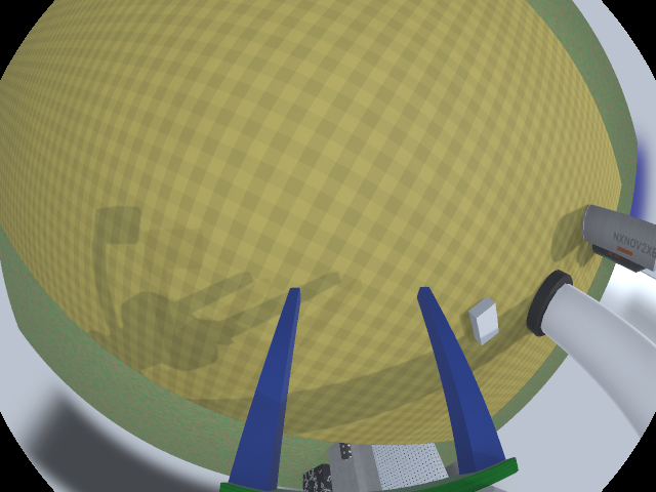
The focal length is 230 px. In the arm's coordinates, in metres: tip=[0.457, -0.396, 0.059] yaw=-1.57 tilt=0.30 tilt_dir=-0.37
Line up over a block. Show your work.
Block: pixel (484, 320)
Spot straight below the gripper: (347, 263)
Gap right in the image ~ 0.130 m
Gap up in the image ~ -0.058 m
Image right, in the arm's axes = (cos(yaw), sin(yaw)) = (cos(-1.57), sin(-1.57)) = (0.001, -1.000)
Image up, in the arm's axes = (-sin(yaw), cos(yaw)) = (1.000, 0.001)
Move = gap right * image right + gap up * image up = 0.130 * (0.001, -1.000) + (-0.058) * (1.000, 0.001) = (-0.058, -0.130) m
Target = tip + move = (0.457, -0.396) + (-0.058, -0.130) = (0.399, -0.526) m
Length of the move = sqrt((-0.058)**2 + (-0.130)**2) = 0.142 m
Lined up already (within 0.02 m)? 0.142 >= 0.02, so no
